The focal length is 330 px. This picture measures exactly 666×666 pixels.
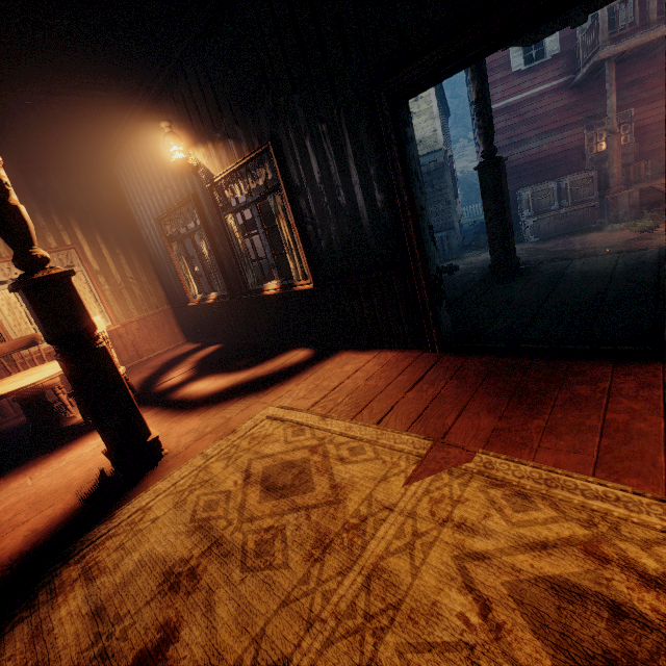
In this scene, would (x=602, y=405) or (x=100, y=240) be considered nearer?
(x=602, y=405)

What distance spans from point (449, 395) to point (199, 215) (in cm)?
445

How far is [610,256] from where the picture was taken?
450 cm

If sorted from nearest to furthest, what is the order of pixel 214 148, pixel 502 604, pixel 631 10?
pixel 502 604, pixel 214 148, pixel 631 10

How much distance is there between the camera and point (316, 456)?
2217 mm

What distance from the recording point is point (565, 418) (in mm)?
1930

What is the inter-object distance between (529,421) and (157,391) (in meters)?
4.46

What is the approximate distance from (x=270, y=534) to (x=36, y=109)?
238 inches

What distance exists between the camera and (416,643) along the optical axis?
1.11m

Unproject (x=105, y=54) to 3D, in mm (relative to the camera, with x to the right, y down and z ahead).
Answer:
(-2607, -3192, 3818)

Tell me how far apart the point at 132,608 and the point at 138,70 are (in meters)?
5.60

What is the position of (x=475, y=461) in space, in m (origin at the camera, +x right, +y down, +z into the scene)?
(0.76, 0.69, 1.79)

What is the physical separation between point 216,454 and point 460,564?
6.25 ft

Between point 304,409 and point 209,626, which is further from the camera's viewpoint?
point 304,409

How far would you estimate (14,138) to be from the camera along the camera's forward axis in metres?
4.96

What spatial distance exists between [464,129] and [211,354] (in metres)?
53.3

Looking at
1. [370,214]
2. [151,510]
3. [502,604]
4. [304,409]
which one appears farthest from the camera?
[370,214]

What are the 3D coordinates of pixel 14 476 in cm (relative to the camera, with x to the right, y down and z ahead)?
(-321, 144, 335)

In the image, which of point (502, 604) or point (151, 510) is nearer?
point (502, 604)

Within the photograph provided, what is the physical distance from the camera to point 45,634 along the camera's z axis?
1531 millimetres

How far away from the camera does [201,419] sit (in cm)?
334

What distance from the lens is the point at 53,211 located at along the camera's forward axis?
232 inches

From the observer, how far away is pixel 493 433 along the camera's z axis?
198 centimetres
